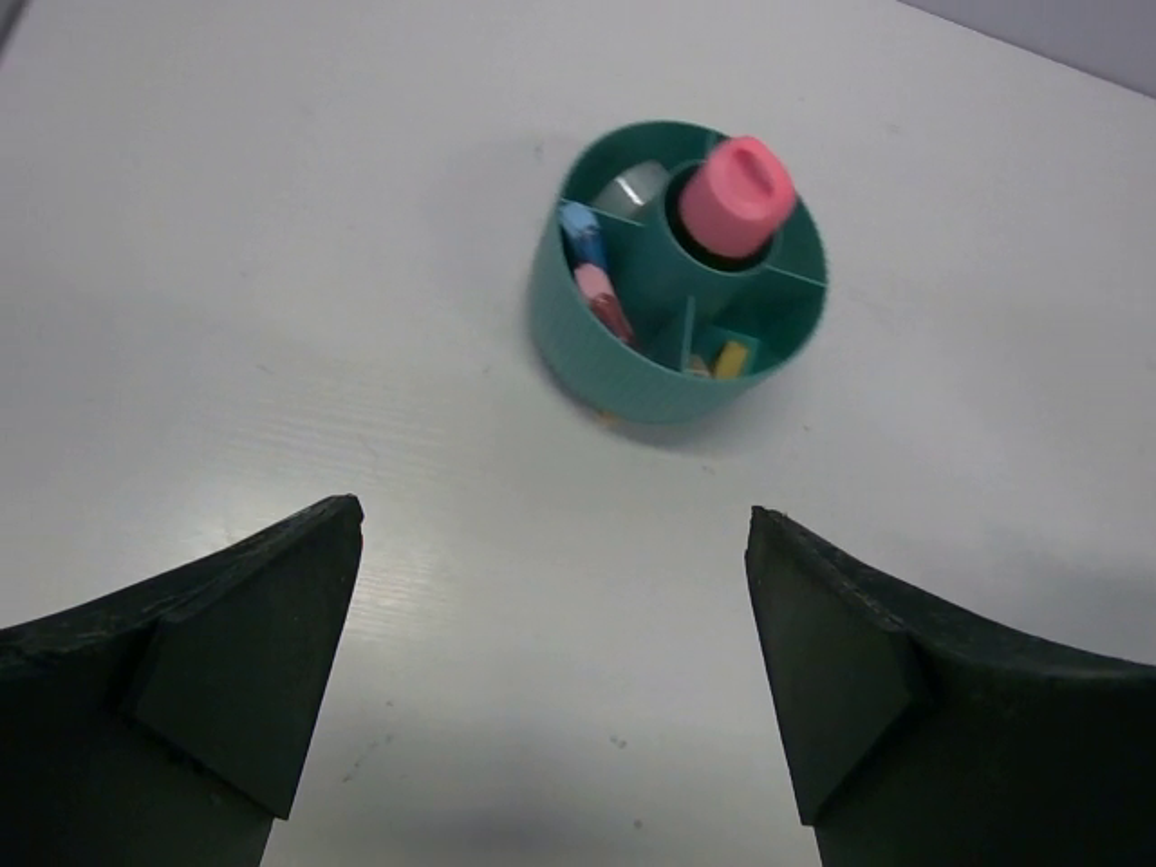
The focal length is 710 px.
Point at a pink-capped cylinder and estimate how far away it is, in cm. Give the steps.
Pixel: (736, 199)
Edges: (695, 240), (778, 157)
Size in pixels = √((778 − 695)² + (240 − 157)²) = 117 px
True size ≈ 4.8 cm
Distance = focal length × true size / size in pixels = 710 × 4.8 / 117 = 29.1 cm
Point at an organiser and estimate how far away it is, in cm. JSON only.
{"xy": [689, 306], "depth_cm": 34.1}
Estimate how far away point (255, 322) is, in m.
0.377
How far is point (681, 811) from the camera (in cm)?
36.3
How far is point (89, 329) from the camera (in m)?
0.354
